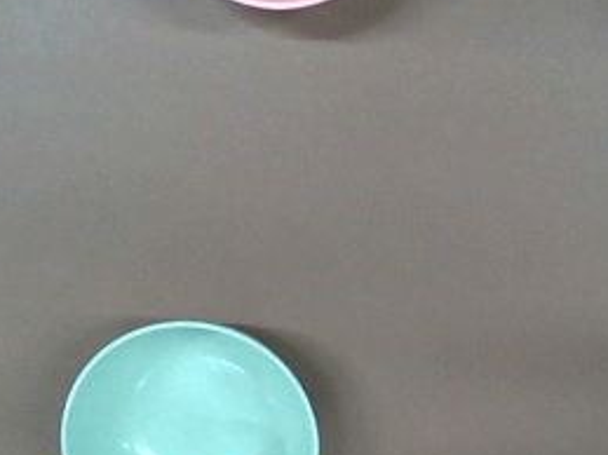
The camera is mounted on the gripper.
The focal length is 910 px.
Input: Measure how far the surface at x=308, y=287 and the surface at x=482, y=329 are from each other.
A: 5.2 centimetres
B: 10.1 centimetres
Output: B
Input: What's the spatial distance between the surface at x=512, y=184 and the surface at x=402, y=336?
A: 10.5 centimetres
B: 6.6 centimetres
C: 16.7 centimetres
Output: A
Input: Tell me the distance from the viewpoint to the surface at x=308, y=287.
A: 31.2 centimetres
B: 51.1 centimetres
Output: B
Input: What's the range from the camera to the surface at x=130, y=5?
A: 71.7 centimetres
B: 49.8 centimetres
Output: B
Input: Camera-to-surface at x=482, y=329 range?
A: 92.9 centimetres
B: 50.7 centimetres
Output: B
